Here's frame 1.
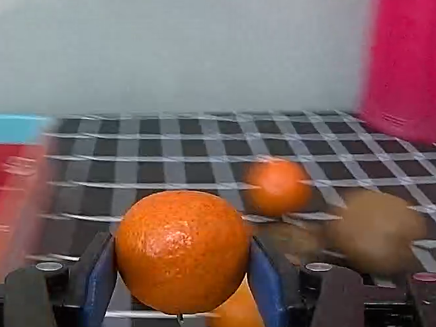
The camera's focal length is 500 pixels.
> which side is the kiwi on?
Right.
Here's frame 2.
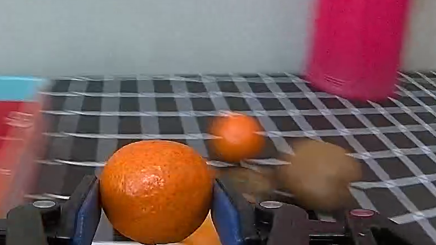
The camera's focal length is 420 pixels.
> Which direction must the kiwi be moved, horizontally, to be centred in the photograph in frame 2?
Left.
